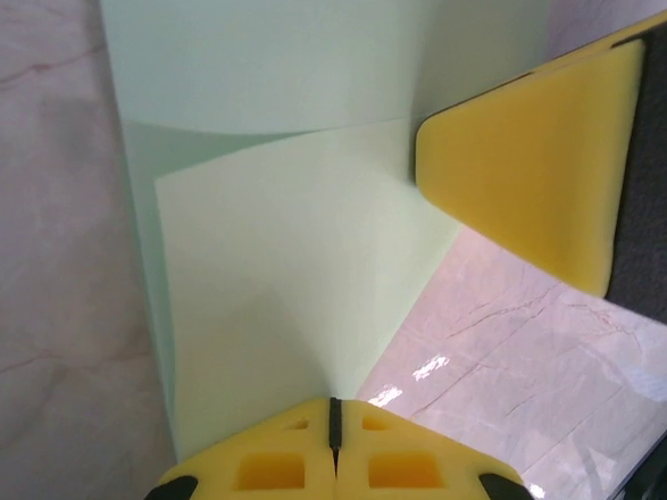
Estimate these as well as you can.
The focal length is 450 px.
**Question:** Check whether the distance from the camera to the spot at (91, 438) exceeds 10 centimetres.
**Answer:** No

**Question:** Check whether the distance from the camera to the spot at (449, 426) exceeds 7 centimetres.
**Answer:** Yes

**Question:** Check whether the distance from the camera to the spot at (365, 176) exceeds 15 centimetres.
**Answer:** No

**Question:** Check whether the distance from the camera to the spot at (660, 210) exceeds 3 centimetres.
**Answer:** Yes

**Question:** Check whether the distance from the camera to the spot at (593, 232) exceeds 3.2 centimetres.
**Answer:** Yes

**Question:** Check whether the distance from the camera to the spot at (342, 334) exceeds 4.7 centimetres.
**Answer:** Yes

